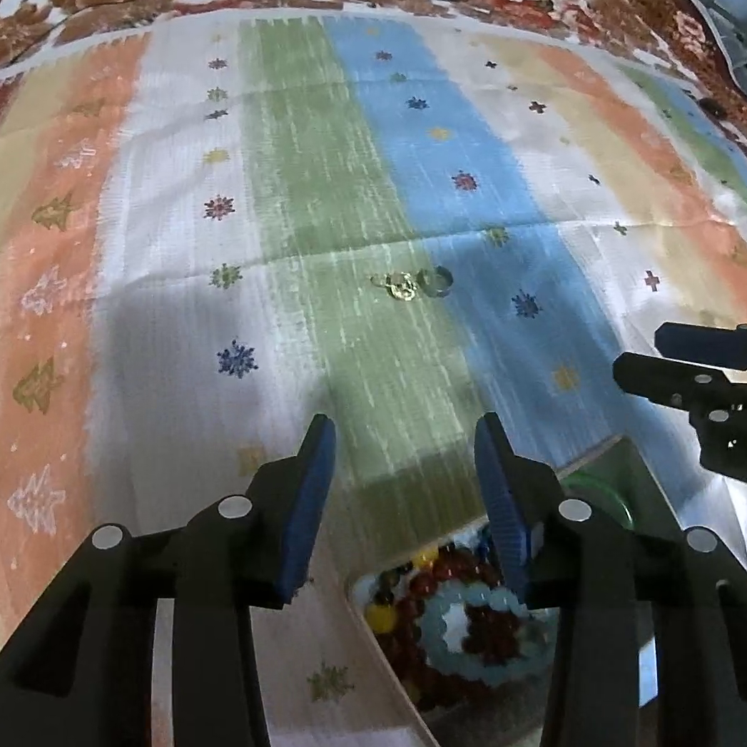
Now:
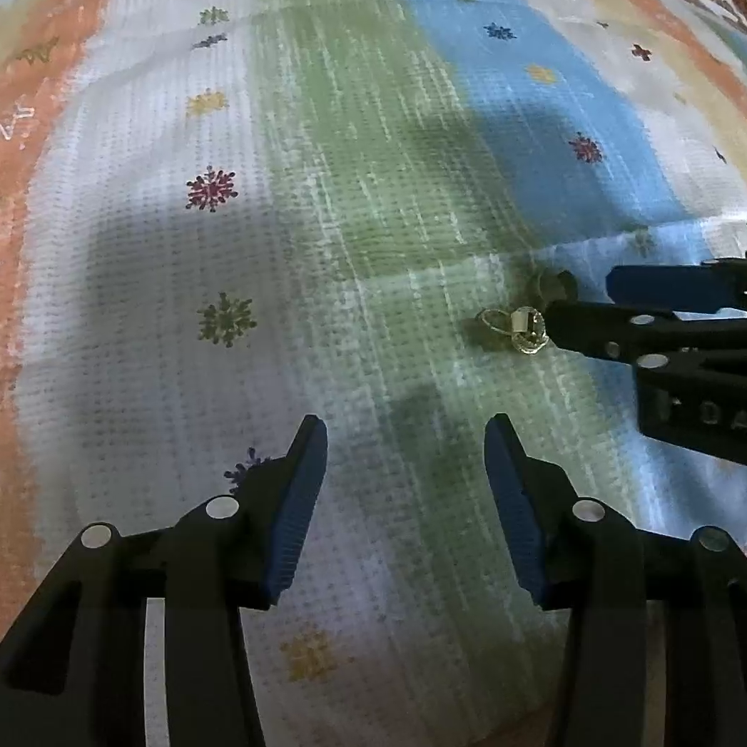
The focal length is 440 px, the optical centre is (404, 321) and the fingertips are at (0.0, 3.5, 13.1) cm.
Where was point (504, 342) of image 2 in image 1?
[387, 292]
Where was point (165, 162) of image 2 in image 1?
[190, 190]
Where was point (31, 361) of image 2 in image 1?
[103, 295]
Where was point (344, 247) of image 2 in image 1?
[295, 240]
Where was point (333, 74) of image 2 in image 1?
[296, 140]
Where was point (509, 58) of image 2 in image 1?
[419, 123]
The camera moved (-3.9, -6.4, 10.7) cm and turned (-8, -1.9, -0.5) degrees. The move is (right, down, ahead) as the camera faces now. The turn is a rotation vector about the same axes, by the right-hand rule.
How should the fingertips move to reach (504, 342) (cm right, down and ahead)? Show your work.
In image 1: (387, 292)
Lens distortion: small
Without the rotation = (387, 292) rotated by (8, 1.9, 0.5) degrees = (402, 229)
Disparity in y = 229 - 342 = -113 px
Pixels from centre = 229 - 321 = -92 px
Depth = (focal length * move down - pixels from centre * move ahead) / disparity = (440 * (-6.4) - (-92) * 10.7) / (-113) = (-2816 - (-984.4)) / (-113) = -1831.6 / (-113) = 16.2 cm
Right of the camera = (x - centre x) * depth / focal length = (504 - 404) * 16.2 / 440 = 3.7 cm
Down from the camera = (y - centre y) * depth / focal length = (342 - 321) * 16.2 / 440 = 0.8 cm
Offset = (right, down, depth) - fingertips = (3.7, 0.8, 16.2) - (0.0, 3.5, 13.1) = (3.7, -2.7, 3.1) cm
Between the fingers? no
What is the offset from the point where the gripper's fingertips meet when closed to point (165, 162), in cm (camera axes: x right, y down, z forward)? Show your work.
In image 1: (190, 190)
Lens distortion: significant, but it mostly cancels in the depth
Without the rotation = (190, 190) rotated by (8, 1.9, 0.5) degrees = (198, 121)
Disparity in y = 121 - 162 = -41 px
Pixels from centre = 121 - 321 = -200 px
Depth = (focal length * move down - pixels from centre * move ahead) / disparity = (440 * (-6.4) - (-200) * 10.7) / (-41) = (-2816 - (-2140)) / (-41) = -676 / (-41) = 16.5 cm
Right of the camera ~ -10.5 cm
Down from the camera ~ -7.1 cm
Offset = (right, down, depth) - fingertips = (-10.5, -7.1, 16.5) - (0.0, 3.5, 13.1) = (-10.5, -10.6, 3.4) cm
Between the fingers? no
